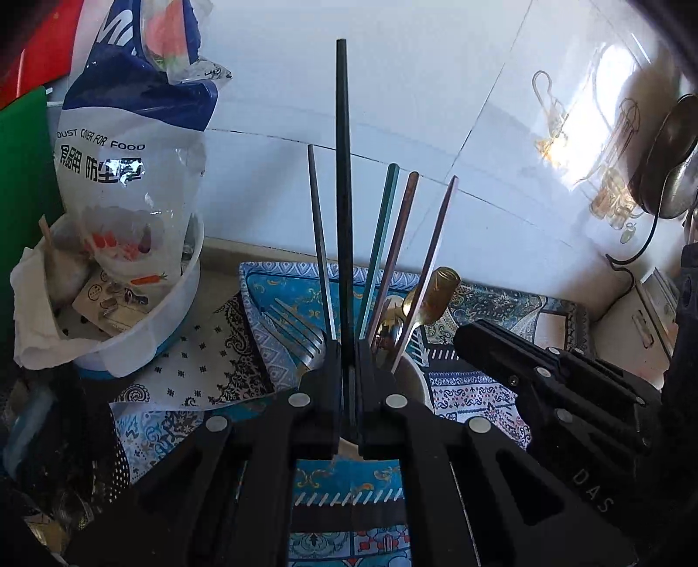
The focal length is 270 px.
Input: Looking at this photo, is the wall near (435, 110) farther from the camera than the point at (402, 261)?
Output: Nope.
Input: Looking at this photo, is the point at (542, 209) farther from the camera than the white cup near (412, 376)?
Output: Yep.
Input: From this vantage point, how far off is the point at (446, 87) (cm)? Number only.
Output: 17
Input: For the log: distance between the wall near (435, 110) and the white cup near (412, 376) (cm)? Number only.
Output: 21
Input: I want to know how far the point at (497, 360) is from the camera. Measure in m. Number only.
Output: 0.11
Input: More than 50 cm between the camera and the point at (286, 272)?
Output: Nope.
